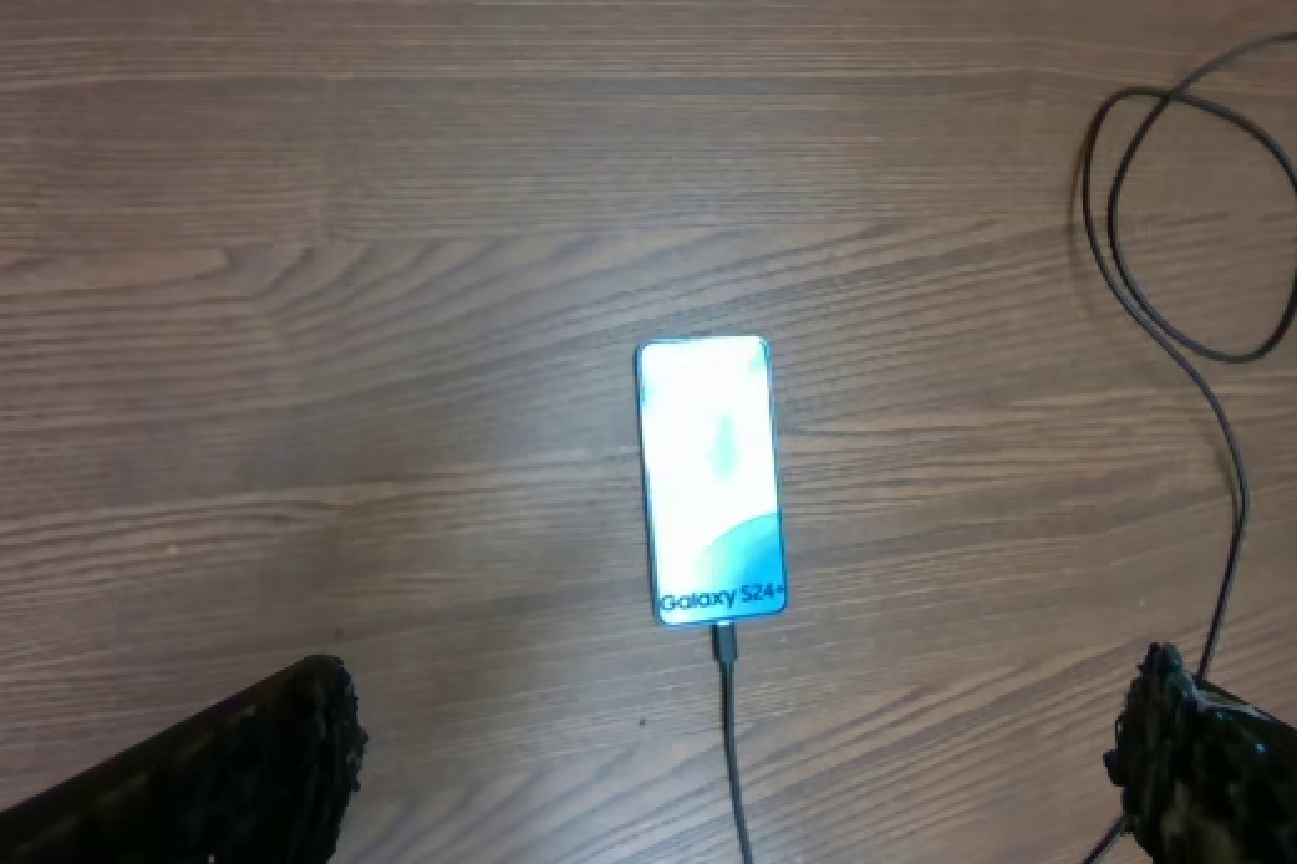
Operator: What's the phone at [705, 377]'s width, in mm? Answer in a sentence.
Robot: A grasp on the phone at [705, 377] requires a jaw opening of about 73 mm.
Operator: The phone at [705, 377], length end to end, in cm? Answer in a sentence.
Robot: Along its longest axis, the phone at [705, 377] measures 15.9 cm.
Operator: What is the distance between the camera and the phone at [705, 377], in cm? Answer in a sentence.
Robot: The camera is separated from the phone at [705, 377] by 45.6 cm.
